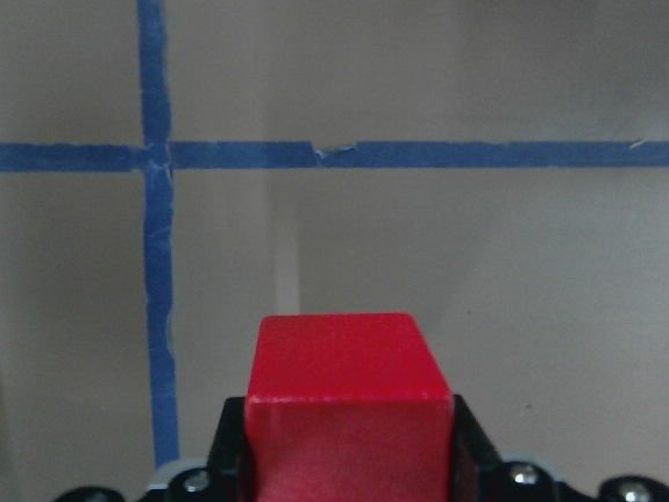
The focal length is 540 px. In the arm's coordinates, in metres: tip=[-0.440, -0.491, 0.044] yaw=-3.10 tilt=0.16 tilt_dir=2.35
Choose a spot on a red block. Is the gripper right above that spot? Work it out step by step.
Red block: at (349, 409)
Where the gripper would land: (341, 425)
Error right in the image ≈ -0.001 m
Error up in the image ≈ 0.017 m
Image right, in the arm's axes = (cos(yaw), sin(yaw)) = (cos(-3.10), sin(-3.10)) = (-0.999, -0.042)
Image up, in the arm's axes = (-sin(yaw), cos(yaw)) = (0.042, -0.999)
Move = error right * image right + error up * image up = -0.001 * (-0.999, -0.042) + 0.017 * (0.042, -0.999) = (0.002, -0.017) m
Target = tip + move = (-0.440, -0.491) + (0.002, -0.017) = (-0.438, -0.508) m
Length of the move = sqrt(0.002^2 + (-0.017)^2) = 0.017 m
Lined up (within 0.02 m)? 0.017 < 0.02, so yes
